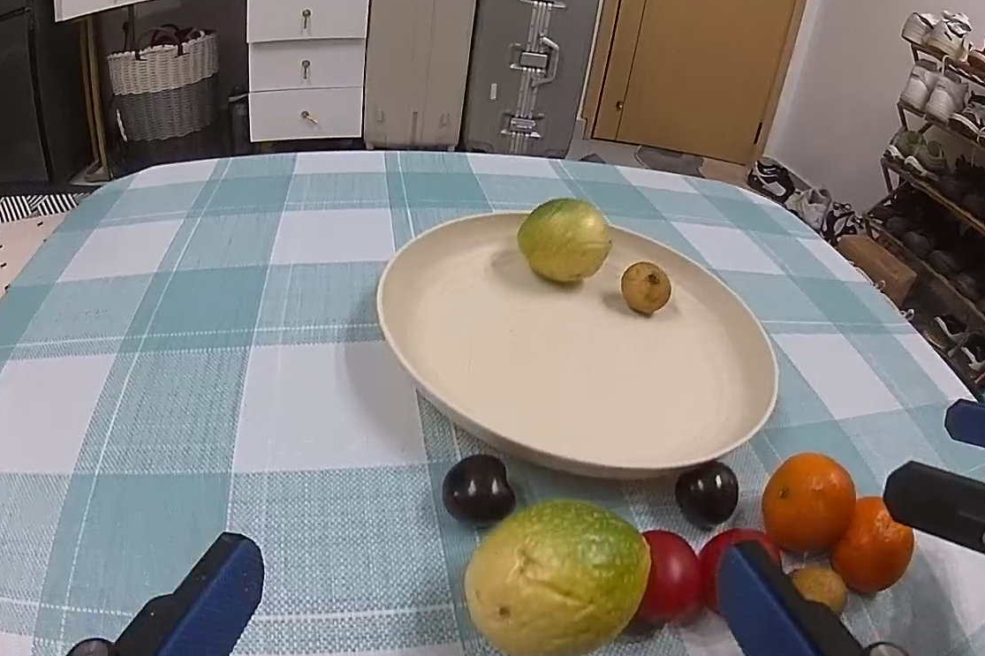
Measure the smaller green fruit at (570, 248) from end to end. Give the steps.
Actual size ≈ 5.1 cm
Edge pixels: (543, 203), (588, 277)
Size in the image = √((588 − 543)² + (277 − 203)²) = 87 px
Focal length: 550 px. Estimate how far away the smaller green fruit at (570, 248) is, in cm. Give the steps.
Depth = focal length × actual size / size in the image = 550 × 5.1 / 87 = 32.2 cm
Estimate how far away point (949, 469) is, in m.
0.27
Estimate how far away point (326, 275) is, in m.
0.31
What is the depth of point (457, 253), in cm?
32.0
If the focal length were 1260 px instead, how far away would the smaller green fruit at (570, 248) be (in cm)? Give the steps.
Depth = focal length × actual size / size in the image = 1260 × 5.1 / 87 = 73.9 cm
